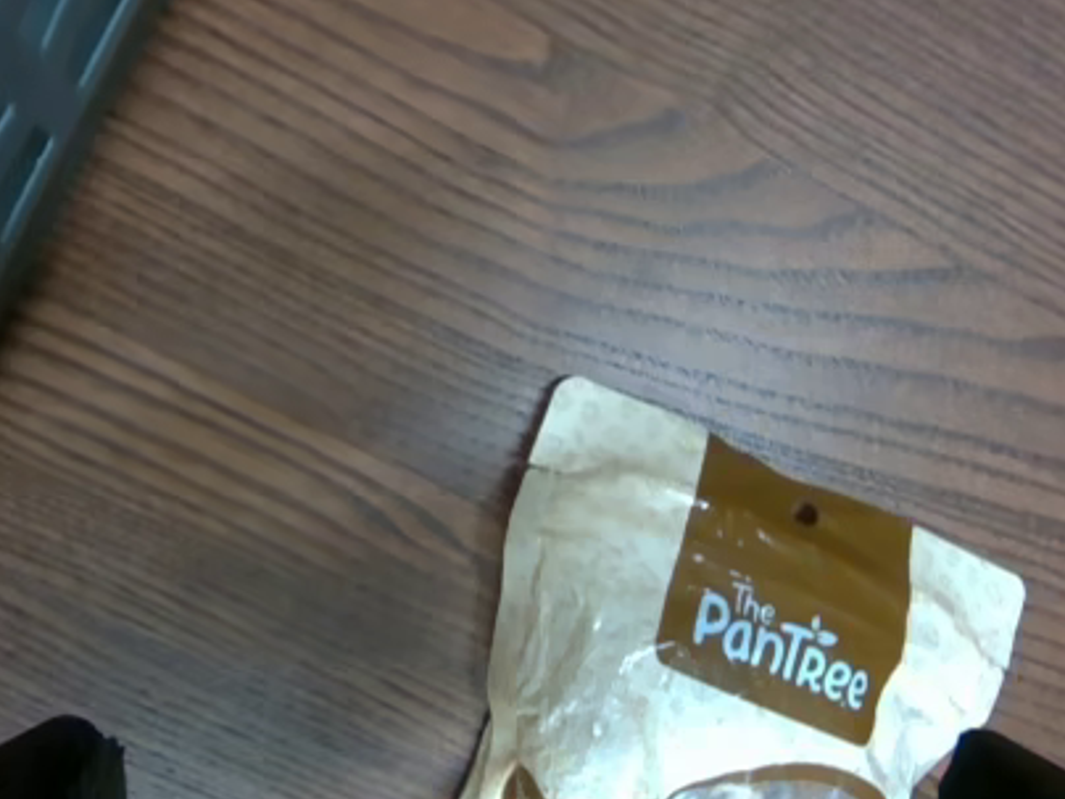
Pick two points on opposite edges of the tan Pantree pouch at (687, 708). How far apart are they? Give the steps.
True span ≈ 12.5 cm
Opposite edges: (491, 657), (927, 771)
Apparent span = √((927 − 491)² + (771 − 657)²) = 451 px
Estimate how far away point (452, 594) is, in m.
0.238
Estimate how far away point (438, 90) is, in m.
0.227
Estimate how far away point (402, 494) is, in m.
0.235
